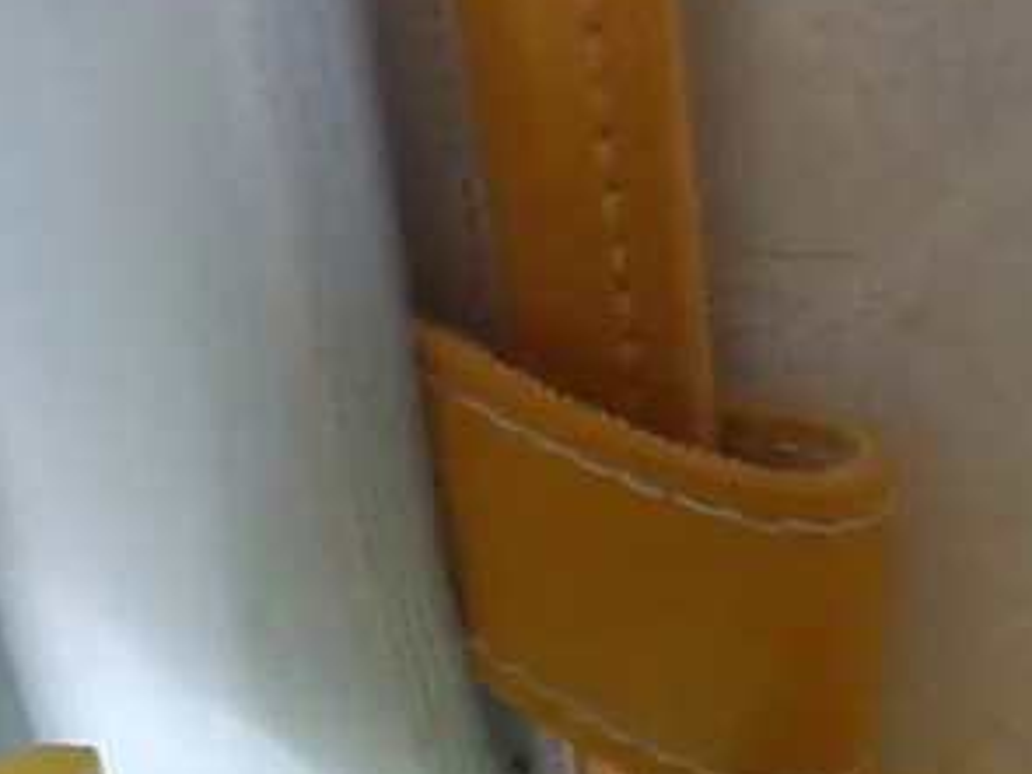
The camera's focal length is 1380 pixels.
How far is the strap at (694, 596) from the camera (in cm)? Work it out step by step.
Real size ≈ 2.5 cm
Endpoints: (450, 543), (880, 637)
Size in pixels = √((880 − 450)² + (637 − 543)²) = 440 px
Distance from the camera = focal length × real size ÷ size in pixels = 1380 × 2.5 ÷ 440 = 7.8 cm
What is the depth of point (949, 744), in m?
0.084
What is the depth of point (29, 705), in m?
0.117
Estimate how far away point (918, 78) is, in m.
0.070
